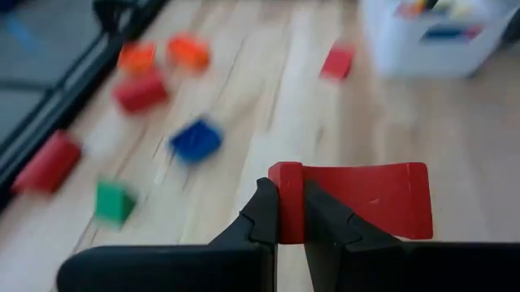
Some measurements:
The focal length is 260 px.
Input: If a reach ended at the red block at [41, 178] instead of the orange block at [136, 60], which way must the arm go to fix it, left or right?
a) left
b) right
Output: b) right
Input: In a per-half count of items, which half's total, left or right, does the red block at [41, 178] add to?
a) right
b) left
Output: b) left
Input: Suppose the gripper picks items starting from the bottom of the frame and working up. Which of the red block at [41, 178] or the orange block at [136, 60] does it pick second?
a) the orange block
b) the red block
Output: a) the orange block
